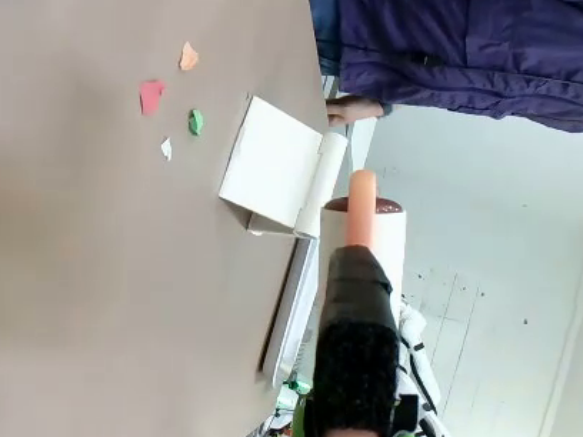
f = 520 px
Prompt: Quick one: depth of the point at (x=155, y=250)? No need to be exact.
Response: 363mm.

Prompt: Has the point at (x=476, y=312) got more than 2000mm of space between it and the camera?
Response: Yes.

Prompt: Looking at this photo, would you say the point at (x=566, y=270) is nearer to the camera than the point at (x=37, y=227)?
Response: No.

